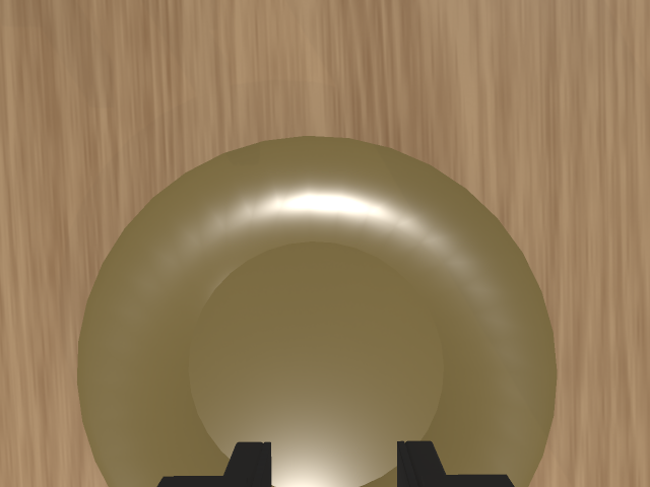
Calculate the gripper-frame translation, excluding approach, that aligns the gripper with pixel <583, 158>. (Unit: cm) A rough figure will do.

8 cm to the right / 8 cm up

how far is pixel <427, 265> off the gripper centerline, left or right (cm)? A rough figure will do.

3 cm to the right

How far is it, along the gripper's heading, from the fingertips to pixel <555, 274> (cm)? A rough figure will do.

7 cm

How much left-right adjustment before the fingers are lined up with pixel <555, 274> (cm)? A rough figure will do.

8 cm to the right

After a 4 cm push forward along its pointing axis, is the end effector still shy of the plate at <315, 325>? (Y/N)

Y

Need to align with the plate: what's my horizontal and vertical correction (cm)? A rough figure will do.

1 cm to the left / 2 cm up

Robot, how far forward along the gripper's pointing direction is pixel <427, 265> from your fingertips (cm)? A rough figure will do.

6 cm

